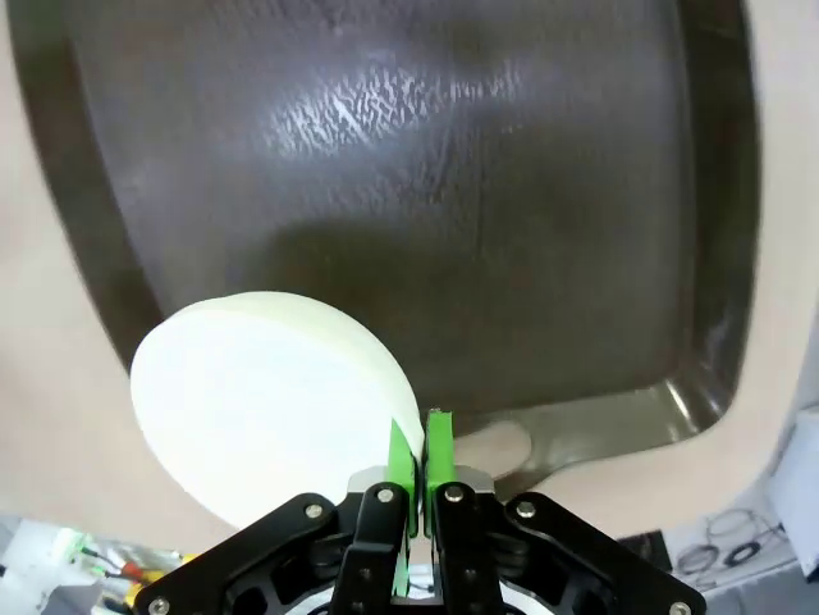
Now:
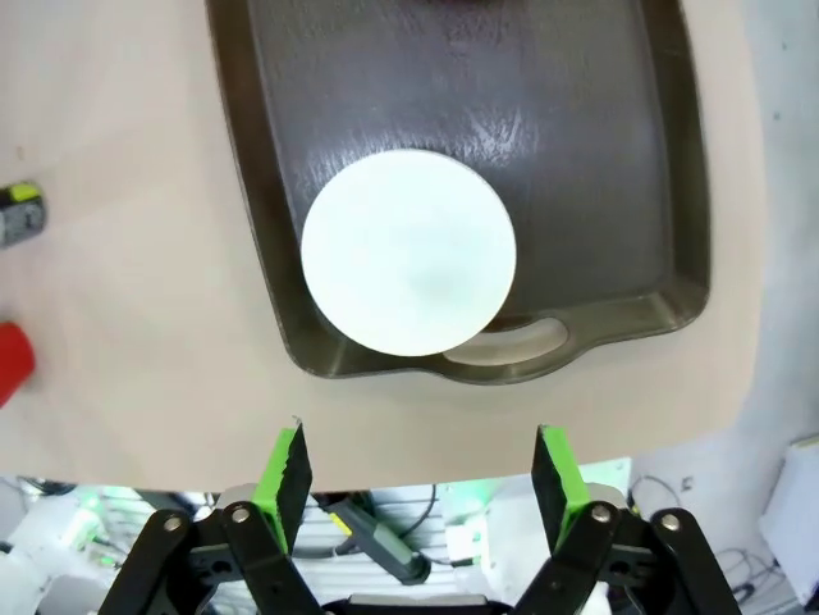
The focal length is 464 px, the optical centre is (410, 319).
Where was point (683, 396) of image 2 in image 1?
[686, 481]
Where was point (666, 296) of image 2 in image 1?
[676, 390]
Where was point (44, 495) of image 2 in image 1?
hidden
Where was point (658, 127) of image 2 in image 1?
[690, 153]
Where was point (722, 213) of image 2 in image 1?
[769, 273]
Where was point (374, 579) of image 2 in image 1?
hidden
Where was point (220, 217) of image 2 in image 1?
[87, 299]
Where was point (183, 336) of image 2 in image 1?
[90, 418]
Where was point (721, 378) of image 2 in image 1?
[735, 459]
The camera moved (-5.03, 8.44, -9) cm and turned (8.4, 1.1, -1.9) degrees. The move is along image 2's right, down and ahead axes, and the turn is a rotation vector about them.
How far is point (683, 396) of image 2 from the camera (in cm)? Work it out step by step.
Same point in image 1: (686, 481)
Lens distortion: too large to triangulate
Estimated depth ≈ 32.6 cm
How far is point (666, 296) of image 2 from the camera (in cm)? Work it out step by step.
Same point in image 1: (676, 390)
Lens distortion: too large to triangulate
Estimated depth ≈ 28.7 cm
